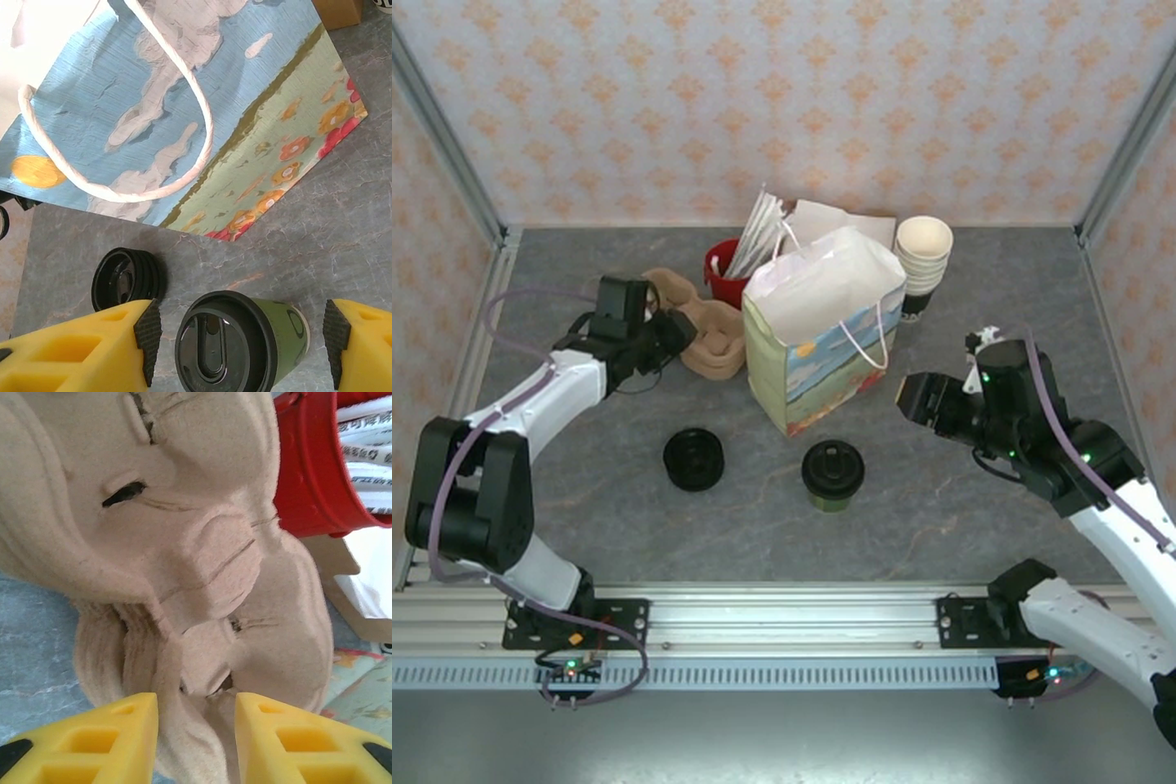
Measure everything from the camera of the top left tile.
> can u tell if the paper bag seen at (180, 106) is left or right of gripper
left
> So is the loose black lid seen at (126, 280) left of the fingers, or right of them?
left
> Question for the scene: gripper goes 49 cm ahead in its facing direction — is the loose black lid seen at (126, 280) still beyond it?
nope
